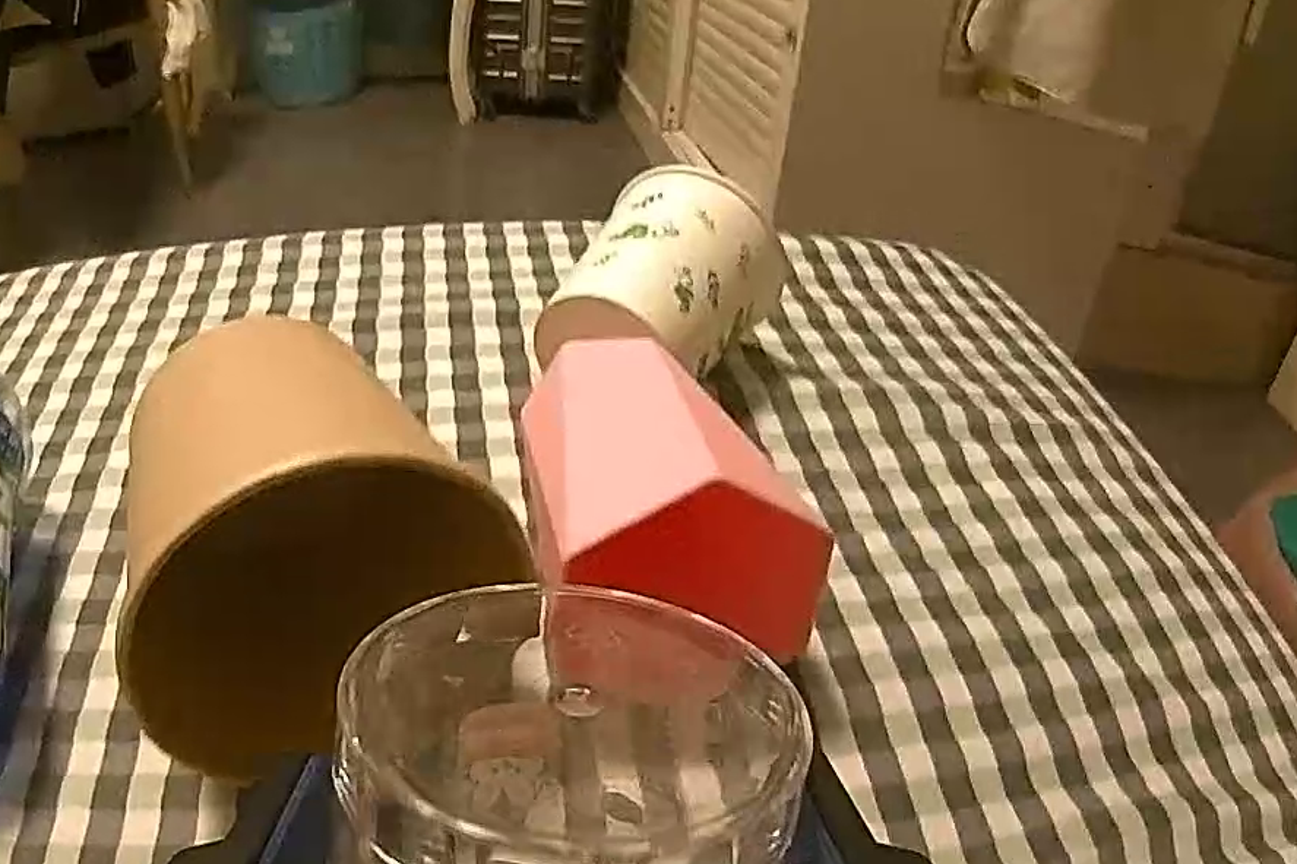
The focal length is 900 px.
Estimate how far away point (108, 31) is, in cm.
133.9
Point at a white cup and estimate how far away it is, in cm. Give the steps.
Location: (682, 265)
Endpoints: (589, 244), (735, 340)
Apparent size = sqrt((735 - 589)^2 + (340 - 244)^2) = 175 px
Real size ≈ 5.7 cm
Depth = focal length * real size / apparent size = 900 * 5.7 / 175 = 29.3 cm
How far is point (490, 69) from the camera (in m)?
1.960
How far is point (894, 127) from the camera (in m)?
1.019
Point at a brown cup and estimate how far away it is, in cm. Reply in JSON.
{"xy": [268, 601], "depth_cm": 21.3}
